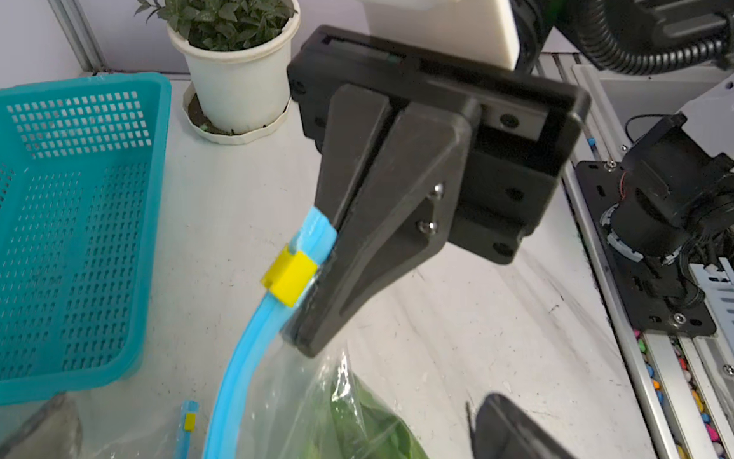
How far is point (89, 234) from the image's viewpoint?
46.9 cm

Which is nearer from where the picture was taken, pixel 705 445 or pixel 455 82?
pixel 455 82

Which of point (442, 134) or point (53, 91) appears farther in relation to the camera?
point (53, 91)

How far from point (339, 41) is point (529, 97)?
0.073m

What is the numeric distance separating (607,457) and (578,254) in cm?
18.8

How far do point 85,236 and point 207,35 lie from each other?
0.887 ft

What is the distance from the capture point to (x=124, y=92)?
47.7cm

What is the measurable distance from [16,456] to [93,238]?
0.483 metres

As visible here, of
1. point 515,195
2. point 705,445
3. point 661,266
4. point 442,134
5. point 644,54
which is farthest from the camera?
point 661,266

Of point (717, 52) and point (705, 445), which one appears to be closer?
point (717, 52)

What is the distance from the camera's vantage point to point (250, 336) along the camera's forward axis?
131 mm

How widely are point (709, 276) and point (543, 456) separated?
551 mm

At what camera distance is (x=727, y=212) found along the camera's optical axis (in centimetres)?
42.8

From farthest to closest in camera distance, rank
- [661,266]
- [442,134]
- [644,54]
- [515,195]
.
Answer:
[661,266]
[644,54]
[515,195]
[442,134]

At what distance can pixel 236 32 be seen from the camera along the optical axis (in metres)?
0.464

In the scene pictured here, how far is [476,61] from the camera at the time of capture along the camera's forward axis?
0.519ft

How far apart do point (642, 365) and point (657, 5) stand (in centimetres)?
36.0

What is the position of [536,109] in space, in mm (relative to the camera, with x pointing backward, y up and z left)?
(-151, 38, -54)

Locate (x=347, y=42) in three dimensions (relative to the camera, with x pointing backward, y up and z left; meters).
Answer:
(-0.167, 0.071, 0.009)

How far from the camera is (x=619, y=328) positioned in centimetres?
49.4

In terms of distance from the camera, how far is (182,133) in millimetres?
571

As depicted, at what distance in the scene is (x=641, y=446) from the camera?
1.436 feet

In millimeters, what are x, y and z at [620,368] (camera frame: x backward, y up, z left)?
(-472, -117, -229)
